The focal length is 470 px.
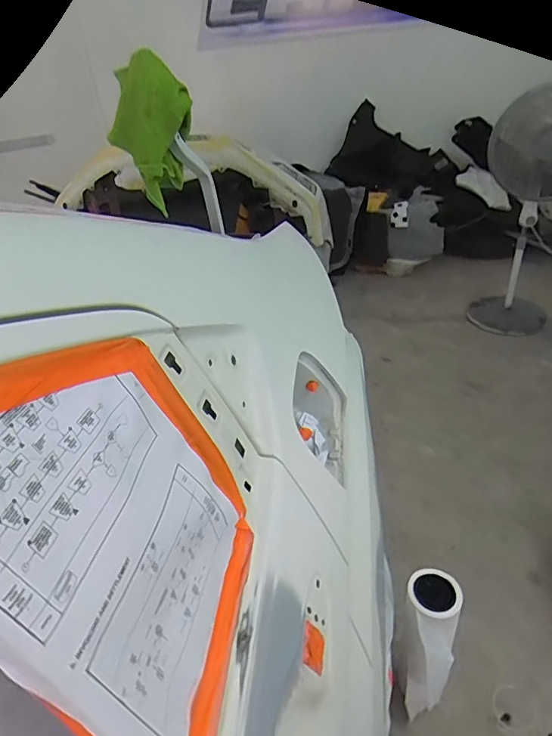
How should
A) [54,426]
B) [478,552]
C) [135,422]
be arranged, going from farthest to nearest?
[478,552] → [135,422] → [54,426]

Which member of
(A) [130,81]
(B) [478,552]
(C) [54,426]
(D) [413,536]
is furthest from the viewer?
(D) [413,536]

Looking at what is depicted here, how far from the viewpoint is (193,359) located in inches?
17.61

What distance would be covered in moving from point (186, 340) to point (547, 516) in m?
1.777

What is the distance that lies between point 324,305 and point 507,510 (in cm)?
127.4

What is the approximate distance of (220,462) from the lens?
42.7 centimetres

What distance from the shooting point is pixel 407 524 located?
1.787m

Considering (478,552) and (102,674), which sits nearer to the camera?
(102,674)

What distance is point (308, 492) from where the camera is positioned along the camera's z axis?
1.748 ft

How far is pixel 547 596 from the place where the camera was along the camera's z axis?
1.444 meters

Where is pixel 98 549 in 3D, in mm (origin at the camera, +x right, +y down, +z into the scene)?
(-103, 105, 273)

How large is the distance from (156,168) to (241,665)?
701 mm

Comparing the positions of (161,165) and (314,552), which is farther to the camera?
(161,165)

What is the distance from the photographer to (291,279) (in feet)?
3.296

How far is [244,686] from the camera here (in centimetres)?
35.1

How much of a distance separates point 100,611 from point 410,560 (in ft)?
5.181

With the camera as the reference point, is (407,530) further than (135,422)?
Yes

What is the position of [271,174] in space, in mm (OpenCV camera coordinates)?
(-23, -1077, 2627)

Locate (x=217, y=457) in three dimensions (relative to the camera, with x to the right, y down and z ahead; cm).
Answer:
(-5.3, 8.1, 42.5)

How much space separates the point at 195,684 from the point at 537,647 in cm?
146.2

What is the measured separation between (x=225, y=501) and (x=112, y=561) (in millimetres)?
150

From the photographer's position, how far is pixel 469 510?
1809 mm

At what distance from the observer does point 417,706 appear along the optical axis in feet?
3.843
